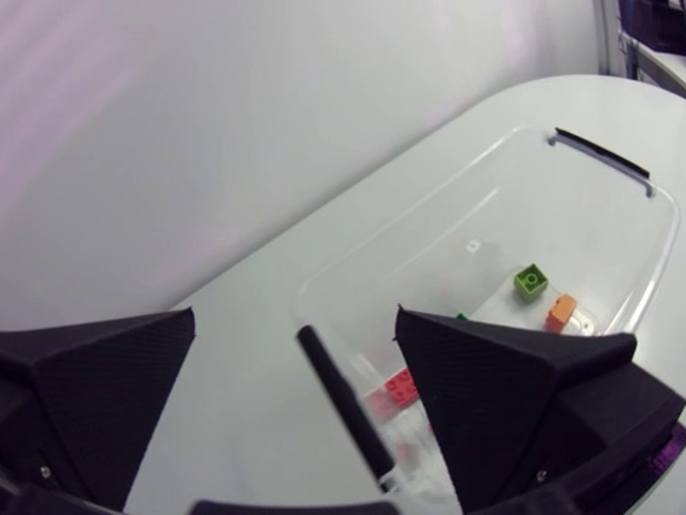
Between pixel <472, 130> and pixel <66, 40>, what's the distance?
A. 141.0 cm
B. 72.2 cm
B.
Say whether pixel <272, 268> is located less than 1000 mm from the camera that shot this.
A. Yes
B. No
A.
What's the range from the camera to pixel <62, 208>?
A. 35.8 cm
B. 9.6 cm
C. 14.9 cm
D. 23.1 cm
A.
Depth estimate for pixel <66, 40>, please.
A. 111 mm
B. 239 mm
B.
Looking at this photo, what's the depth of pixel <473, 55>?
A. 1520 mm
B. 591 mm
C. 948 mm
B.
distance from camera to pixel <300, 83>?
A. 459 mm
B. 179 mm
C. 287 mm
A.
